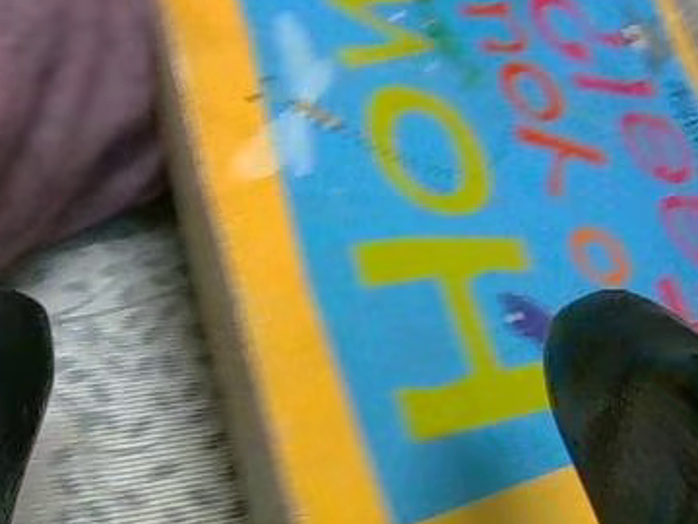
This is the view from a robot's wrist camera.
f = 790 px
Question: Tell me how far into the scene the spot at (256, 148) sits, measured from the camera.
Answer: about 13.5 cm

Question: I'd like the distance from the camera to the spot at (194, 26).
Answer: about 13.8 cm

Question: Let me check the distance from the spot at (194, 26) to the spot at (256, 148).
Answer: about 2.5 cm

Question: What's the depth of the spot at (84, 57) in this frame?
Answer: about 12.5 cm

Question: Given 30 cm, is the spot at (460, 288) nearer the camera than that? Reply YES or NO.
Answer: YES

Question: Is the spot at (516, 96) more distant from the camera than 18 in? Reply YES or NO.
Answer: NO

